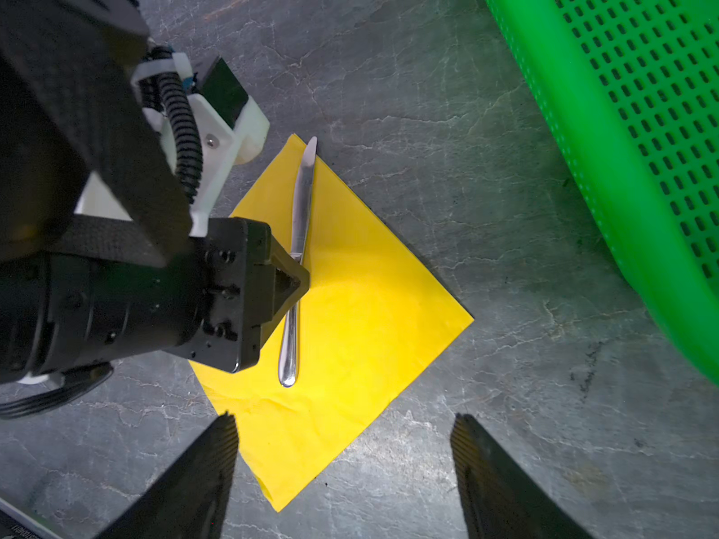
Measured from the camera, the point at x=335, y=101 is 246 millimeters away.
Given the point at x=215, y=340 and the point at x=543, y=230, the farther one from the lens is the point at x=543, y=230.
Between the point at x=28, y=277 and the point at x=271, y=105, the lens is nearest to the point at x=28, y=277.
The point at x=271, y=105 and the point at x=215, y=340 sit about 211 millimeters from each other.
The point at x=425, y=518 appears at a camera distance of 207 millimeters.
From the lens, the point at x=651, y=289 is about 106 millimeters away.
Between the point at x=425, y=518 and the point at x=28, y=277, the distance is 240 millimeters.
